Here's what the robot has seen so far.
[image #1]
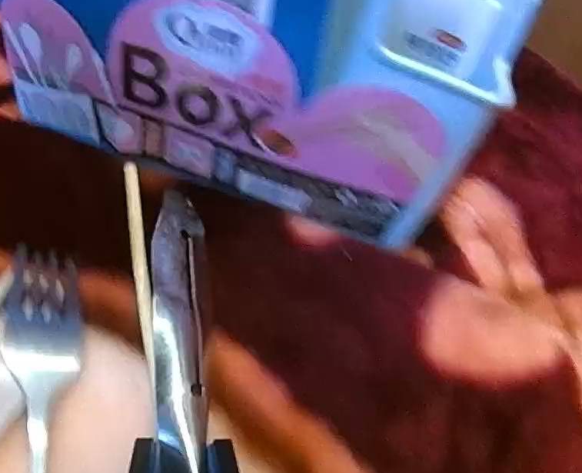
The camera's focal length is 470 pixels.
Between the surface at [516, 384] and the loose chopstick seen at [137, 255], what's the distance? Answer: ~14.6 cm
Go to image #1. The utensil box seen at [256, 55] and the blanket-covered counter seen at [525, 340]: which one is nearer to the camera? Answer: The utensil box
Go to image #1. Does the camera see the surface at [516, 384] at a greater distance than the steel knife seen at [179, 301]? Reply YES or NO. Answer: YES
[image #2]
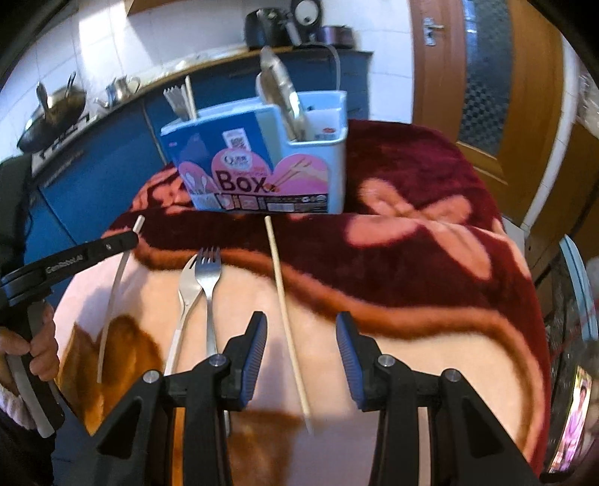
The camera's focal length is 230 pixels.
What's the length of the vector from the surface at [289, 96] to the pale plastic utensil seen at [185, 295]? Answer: ~21.1 cm
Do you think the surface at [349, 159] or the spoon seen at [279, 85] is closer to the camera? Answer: The spoon seen at [279, 85]
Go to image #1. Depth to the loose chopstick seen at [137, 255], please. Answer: ~15.0 cm
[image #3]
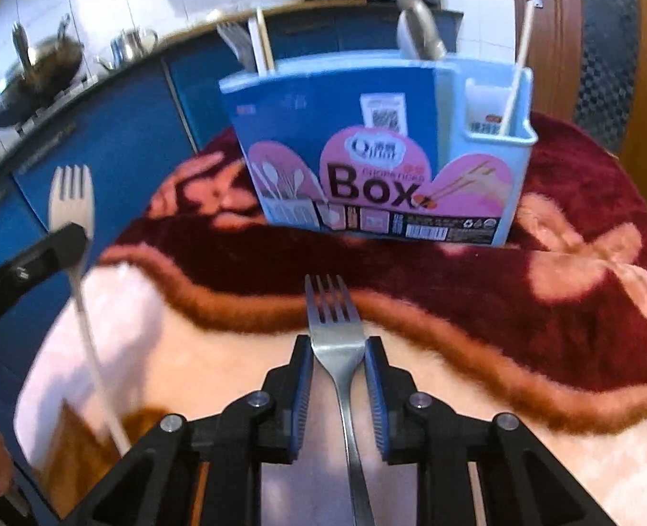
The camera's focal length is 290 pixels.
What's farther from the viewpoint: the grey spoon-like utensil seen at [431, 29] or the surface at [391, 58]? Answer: The surface at [391, 58]
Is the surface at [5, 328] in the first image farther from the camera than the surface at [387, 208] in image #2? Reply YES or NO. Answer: NO
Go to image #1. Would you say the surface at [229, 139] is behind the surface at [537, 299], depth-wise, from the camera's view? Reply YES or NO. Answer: NO
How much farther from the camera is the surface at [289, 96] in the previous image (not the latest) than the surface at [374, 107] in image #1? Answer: 4.7 cm
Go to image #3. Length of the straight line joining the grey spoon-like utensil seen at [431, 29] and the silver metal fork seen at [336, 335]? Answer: ~19.0 cm
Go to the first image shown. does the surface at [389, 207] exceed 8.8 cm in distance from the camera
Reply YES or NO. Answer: YES
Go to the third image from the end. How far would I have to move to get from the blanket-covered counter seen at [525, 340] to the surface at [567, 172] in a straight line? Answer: ~15.2 cm
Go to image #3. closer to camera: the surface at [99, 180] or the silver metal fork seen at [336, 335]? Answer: The silver metal fork seen at [336, 335]
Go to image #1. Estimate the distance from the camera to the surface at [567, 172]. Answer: ~26.6 cm
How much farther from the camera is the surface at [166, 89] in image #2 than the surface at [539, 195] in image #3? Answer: 24.0 cm
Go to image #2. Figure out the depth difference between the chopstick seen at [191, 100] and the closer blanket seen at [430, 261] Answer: ~3.8 cm
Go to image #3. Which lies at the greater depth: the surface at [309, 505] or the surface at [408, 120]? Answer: The surface at [408, 120]
